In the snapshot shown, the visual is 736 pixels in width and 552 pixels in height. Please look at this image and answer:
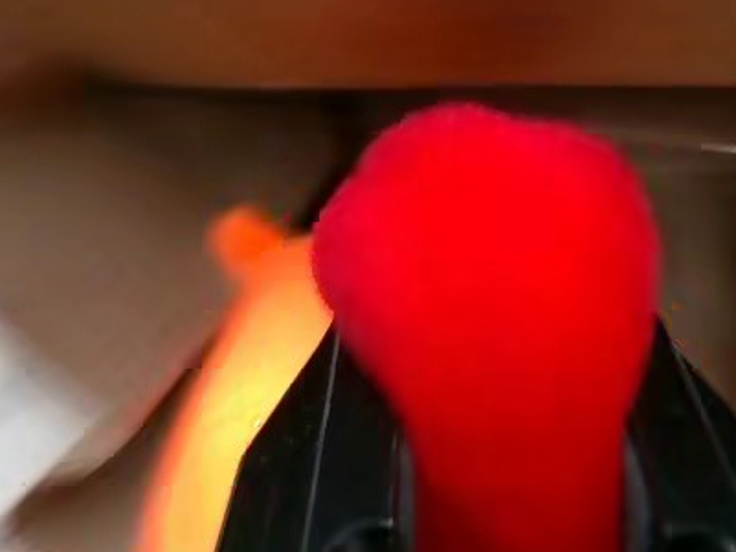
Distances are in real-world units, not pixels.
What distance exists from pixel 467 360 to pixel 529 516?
1.4 cm

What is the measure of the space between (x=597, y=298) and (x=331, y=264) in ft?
0.081

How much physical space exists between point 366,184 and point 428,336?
0.017 metres

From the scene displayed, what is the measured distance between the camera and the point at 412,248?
6.3 cm

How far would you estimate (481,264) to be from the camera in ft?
0.200

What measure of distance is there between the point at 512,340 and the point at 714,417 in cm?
1.9

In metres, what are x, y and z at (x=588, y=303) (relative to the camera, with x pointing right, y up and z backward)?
(0.019, -0.002, -0.061)

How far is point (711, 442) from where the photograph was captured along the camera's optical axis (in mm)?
59

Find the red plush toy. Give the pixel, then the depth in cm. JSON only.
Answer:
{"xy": [492, 334], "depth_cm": 6.0}

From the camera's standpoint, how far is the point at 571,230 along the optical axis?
0.204ft

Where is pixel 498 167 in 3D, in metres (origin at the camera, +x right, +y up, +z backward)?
(0.012, 0.010, -0.064)

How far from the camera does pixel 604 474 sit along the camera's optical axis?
2.38 inches

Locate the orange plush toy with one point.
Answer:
[226, 406]

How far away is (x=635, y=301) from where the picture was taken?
0.211 feet

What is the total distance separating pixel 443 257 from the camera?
62 millimetres

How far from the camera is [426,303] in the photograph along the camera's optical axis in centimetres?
6.2
